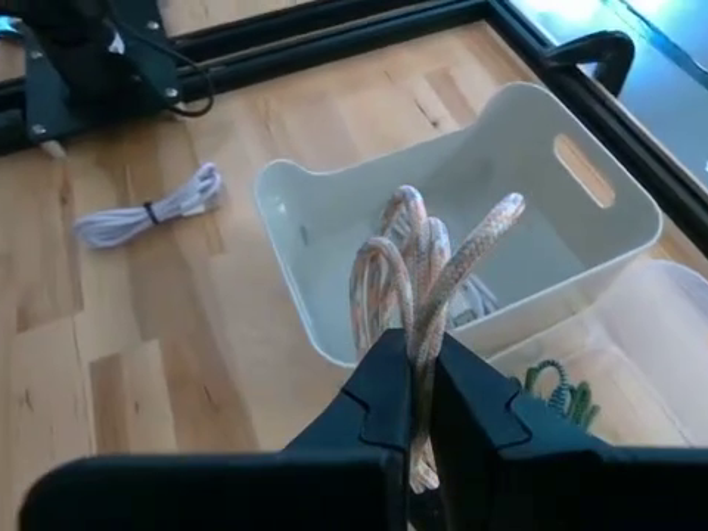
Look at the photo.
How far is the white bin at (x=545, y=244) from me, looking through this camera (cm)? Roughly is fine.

roughly 33 cm

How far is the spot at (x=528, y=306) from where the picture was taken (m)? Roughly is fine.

roughly 0.22 m

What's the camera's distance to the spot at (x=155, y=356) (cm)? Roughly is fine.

roughly 31 cm

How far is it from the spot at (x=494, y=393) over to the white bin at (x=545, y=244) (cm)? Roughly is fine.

roughly 28 cm

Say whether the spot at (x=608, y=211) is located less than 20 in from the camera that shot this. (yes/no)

yes

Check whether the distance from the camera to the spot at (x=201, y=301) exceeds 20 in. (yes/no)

no

